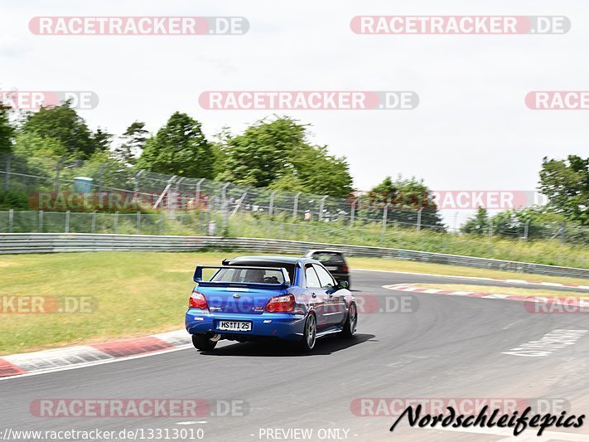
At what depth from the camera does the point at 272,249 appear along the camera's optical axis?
44.9 metres

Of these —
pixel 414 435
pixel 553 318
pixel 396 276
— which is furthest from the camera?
pixel 396 276

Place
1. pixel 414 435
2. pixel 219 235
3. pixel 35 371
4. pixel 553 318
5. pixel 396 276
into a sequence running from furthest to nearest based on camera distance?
1. pixel 219 235
2. pixel 396 276
3. pixel 553 318
4. pixel 35 371
5. pixel 414 435

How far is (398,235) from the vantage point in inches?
2023

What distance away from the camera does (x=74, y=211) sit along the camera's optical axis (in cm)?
3853

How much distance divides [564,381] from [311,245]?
119ft

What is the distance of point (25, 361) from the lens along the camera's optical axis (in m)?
11.2

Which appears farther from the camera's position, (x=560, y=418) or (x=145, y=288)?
(x=145, y=288)

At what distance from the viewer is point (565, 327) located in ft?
55.8

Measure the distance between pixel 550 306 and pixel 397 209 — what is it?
2917 cm

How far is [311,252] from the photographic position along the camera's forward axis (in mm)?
23168

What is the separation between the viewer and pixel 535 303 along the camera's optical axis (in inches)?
915

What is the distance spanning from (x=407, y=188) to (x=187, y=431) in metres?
61.7

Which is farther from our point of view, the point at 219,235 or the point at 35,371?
the point at 219,235

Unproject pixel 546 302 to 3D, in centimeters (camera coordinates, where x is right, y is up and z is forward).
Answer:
(765, -247, 2419)

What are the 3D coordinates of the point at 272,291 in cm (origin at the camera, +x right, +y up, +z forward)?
(-33, -107, 1220)

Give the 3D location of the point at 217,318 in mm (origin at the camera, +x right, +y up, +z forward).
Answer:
(-1173, -1477, 12195)

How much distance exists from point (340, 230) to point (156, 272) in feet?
80.6

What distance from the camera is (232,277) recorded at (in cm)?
1283

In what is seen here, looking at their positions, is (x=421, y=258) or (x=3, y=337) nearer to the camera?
(x=3, y=337)

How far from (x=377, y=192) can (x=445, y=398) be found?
5654 centimetres

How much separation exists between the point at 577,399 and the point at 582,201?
7500 centimetres

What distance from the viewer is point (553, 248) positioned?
5049 centimetres
